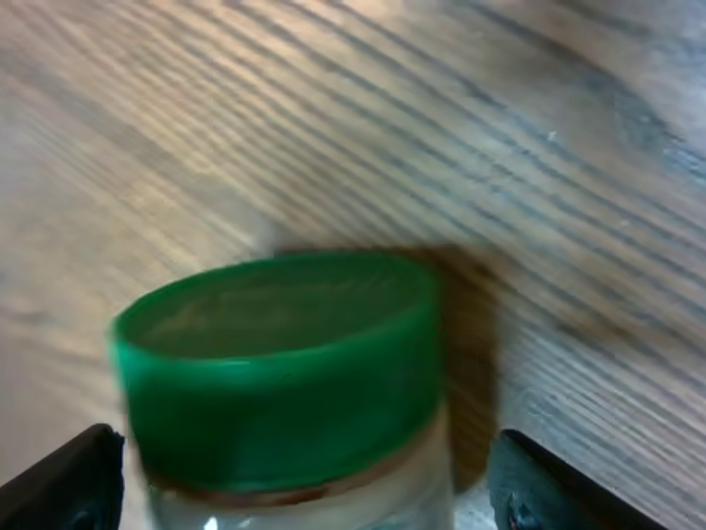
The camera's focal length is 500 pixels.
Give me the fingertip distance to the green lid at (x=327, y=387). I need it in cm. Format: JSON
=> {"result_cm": 1.3}
